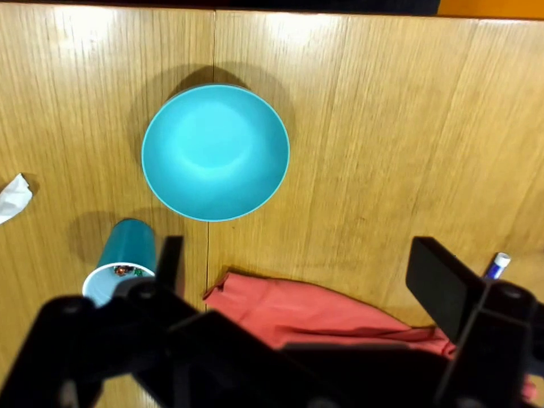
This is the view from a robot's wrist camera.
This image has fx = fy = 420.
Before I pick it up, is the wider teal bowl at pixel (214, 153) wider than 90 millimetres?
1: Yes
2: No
1
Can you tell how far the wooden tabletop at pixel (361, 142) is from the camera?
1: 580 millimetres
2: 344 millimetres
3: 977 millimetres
1
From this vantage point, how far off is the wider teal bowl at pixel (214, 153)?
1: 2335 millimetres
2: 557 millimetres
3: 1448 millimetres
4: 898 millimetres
2
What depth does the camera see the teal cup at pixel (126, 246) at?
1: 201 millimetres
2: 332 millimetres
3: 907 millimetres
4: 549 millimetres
4
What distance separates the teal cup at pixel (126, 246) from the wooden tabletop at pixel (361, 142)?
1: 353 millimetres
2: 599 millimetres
1
